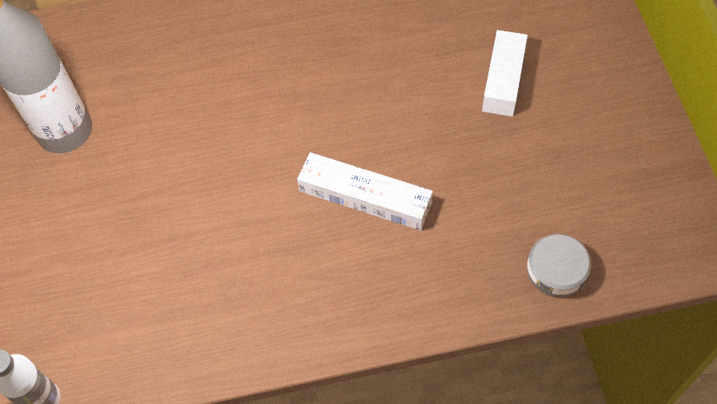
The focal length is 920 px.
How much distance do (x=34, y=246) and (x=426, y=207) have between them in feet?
1.879

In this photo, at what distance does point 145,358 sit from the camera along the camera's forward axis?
1.260 m

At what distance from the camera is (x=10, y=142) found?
143.5 cm

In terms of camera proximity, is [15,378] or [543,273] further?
[543,273]

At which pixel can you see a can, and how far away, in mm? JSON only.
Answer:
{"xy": [559, 265], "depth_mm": 1266}

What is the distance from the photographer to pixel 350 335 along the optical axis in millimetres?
1265

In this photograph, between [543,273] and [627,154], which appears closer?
[543,273]

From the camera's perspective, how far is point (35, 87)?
1277 millimetres

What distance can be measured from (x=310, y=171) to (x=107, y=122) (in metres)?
0.346

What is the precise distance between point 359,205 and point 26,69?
0.493 m

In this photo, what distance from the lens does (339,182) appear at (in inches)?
52.64

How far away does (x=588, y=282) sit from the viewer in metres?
1.290

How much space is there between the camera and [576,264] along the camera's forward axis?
126.6 centimetres

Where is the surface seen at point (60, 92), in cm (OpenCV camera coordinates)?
(-42.5, -15.6, 132.0)

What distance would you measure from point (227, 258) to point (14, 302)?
30.4cm

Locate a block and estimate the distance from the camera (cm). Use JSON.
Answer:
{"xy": [504, 73], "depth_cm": 141.5}

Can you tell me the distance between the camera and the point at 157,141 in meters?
1.427

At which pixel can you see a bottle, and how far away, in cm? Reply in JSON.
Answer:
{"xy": [31, 74], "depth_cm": 125.4}

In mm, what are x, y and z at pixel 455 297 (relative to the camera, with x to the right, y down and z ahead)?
(134, 133, 1286)

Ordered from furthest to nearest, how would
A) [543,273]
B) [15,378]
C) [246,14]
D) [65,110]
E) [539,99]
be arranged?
[246,14] > [539,99] > [65,110] > [543,273] > [15,378]
